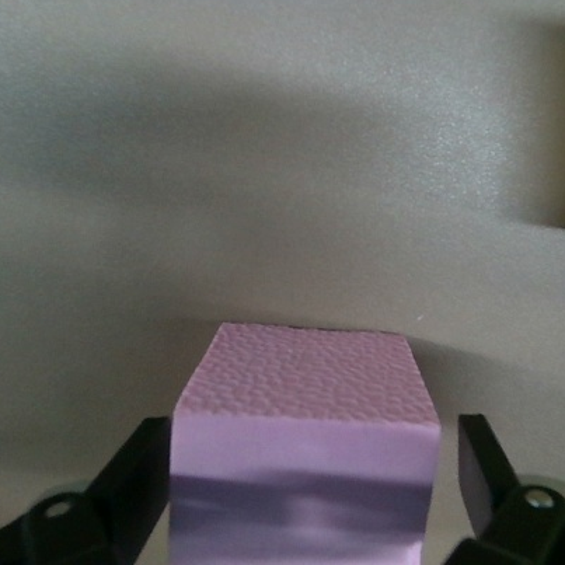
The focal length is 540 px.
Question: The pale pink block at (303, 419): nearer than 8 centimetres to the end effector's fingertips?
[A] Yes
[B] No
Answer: [A] Yes

